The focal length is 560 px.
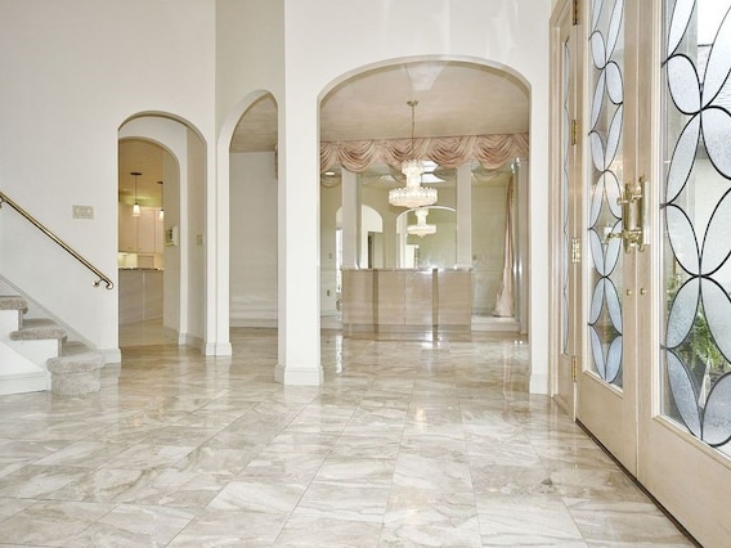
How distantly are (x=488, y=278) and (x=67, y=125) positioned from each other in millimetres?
8537

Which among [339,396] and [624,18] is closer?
[624,18]

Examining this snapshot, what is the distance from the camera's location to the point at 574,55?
3.52 m

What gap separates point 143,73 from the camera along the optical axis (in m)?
5.73

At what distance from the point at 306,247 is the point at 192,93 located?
254 centimetres

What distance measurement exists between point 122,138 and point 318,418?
4.67m

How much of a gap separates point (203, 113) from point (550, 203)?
12.5 feet

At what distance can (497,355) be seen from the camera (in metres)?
6.35

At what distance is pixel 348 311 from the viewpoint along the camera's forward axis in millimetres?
9410

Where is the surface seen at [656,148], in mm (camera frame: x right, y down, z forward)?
(1132, -487, 2186)

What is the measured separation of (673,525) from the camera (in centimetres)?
194

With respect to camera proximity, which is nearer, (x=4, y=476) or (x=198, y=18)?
(x=4, y=476)

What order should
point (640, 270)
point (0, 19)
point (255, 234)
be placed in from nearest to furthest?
point (640, 270) < point (0, 19) < point (255, 234)

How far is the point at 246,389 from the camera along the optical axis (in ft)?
14.3

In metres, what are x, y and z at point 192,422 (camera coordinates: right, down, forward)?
(-1.04, 0.90, 3.34)

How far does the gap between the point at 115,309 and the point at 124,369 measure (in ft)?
2.48

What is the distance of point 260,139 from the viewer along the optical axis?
9110mm

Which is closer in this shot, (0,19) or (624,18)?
(624,18)

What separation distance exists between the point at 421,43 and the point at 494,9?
0.61m

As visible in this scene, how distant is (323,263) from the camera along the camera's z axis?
39.1ft

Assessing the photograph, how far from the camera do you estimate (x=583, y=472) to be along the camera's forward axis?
2.49 m

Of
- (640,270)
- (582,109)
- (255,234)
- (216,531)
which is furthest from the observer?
(255,234)

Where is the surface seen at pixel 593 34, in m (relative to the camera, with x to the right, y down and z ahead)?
(1.28, -1.35, 3.15)
